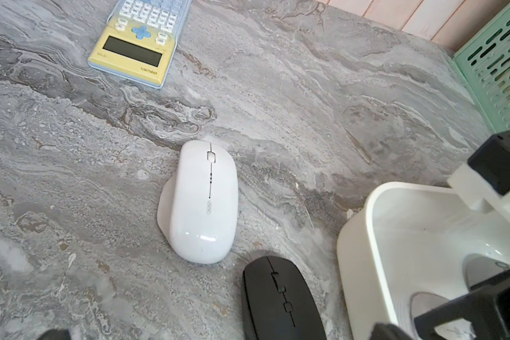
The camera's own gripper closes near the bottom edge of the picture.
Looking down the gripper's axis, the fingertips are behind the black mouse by 3.5 inches.
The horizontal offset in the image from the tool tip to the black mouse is 1.8 inches right.
